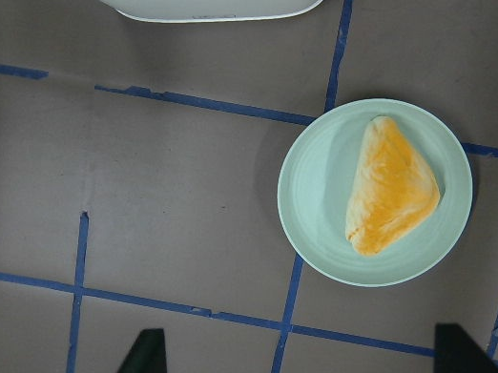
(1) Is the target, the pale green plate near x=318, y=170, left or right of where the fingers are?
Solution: right
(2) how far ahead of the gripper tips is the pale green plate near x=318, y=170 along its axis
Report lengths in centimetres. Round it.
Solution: 32
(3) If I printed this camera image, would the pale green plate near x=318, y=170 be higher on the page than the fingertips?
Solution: yes
